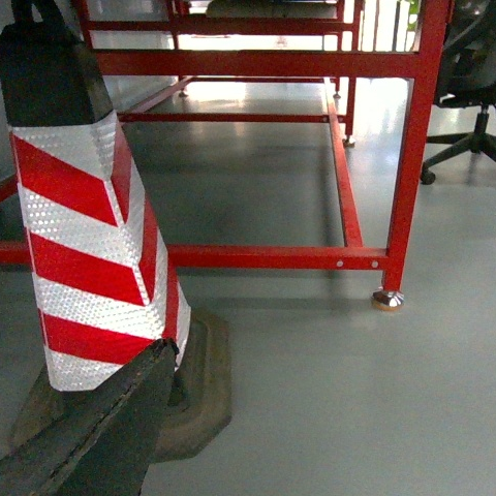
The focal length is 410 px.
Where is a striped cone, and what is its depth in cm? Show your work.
Position in the image: (110, 297)
Edges: (32, 261), (162, 240)
Span in pixels = √((162 − 32)² + (261 − 240)²) = 132 px
True span ≈ 20.0 cm
Depth = focal length × true span ÷ span in pixels = 410 × 20.0 ÷ 132 = 62.1 cm
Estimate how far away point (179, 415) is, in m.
0.720
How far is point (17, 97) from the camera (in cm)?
50.4
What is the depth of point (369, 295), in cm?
106.5
